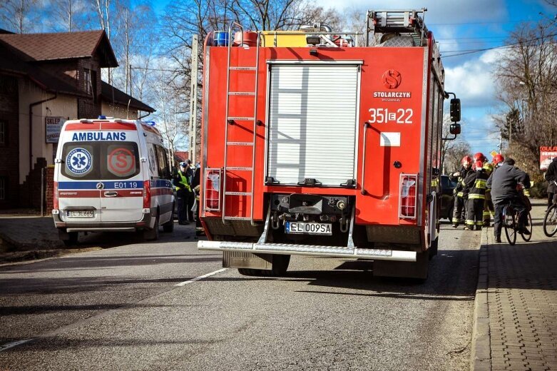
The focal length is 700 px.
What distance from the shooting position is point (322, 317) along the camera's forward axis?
289 inches

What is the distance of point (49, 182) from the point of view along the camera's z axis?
870 inches

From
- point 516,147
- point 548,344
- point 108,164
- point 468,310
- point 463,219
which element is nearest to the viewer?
point 548,344

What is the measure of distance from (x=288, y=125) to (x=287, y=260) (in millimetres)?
2379

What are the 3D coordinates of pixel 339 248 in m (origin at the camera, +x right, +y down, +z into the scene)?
(0.74, 0.76, 8.43)

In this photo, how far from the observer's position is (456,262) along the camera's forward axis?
1286 cm

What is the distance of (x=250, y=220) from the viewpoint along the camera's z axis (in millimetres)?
8992

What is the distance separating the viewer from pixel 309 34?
905cm

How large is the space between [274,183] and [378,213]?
138 cm

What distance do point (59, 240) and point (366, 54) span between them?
37.6 feet

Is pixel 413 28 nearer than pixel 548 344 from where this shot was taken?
No

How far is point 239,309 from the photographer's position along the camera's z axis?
761 centimetres

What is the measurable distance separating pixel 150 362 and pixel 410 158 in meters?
4.34

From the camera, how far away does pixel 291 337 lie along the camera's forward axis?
6391 millimetres

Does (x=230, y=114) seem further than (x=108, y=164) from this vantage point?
No

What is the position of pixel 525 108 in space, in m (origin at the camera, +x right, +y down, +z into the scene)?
(20.31, -6.31, 57.72)

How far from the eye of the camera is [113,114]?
141ft

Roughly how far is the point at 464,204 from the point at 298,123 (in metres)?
14.0

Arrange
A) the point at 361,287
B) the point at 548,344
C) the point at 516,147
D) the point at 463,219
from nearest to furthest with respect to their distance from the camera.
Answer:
the point at 548,344, the point at 361,287, the point at 463,219, the point at 516,147

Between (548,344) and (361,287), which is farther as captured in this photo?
(361,287)

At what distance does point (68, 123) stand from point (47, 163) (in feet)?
63.8

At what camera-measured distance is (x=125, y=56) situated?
49875 mm

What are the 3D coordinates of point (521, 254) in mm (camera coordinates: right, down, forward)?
(4608, 1304, 13289)
